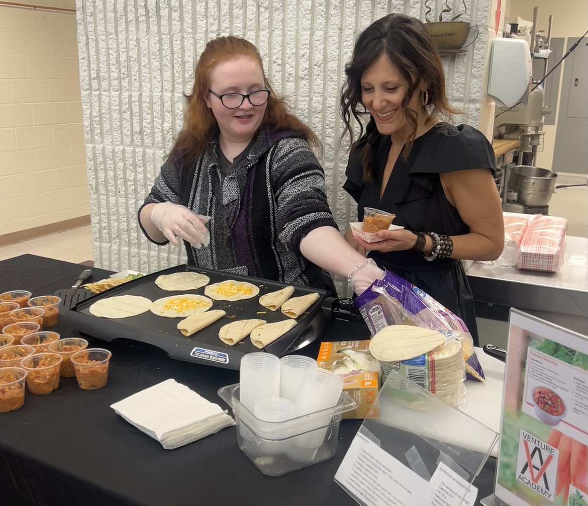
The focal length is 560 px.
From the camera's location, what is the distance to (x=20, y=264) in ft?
7.39

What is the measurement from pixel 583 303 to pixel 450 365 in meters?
1.28

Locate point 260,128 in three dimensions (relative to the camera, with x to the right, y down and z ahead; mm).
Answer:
(-121, -453, 2045)

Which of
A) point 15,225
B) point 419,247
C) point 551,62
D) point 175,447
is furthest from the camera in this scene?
point 551,62

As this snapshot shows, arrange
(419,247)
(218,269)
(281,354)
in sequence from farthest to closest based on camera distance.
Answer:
(218,269)
(419,247)
(281,354)

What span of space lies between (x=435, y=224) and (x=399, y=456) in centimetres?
103

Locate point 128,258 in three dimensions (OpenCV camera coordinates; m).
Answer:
(-1.00, 0.03, 3.40)

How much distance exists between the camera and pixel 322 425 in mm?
1019

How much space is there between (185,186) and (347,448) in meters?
1.33

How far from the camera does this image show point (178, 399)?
3.98 ft

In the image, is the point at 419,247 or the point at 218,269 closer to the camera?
the point at 419,247

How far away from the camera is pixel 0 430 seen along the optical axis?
1157mm

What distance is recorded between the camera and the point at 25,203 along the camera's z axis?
221 inches

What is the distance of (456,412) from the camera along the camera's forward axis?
3.04 feet

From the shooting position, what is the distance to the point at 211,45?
1986 millimetres

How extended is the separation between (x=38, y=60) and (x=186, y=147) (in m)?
4.26

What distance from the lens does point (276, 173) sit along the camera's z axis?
6.54 ft

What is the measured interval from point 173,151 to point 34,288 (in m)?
0.71

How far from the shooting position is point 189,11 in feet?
9.05

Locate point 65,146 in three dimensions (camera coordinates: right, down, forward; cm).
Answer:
(-242, -113, 596)

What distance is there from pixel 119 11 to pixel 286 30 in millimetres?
1029

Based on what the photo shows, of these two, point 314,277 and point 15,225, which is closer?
point 314,277
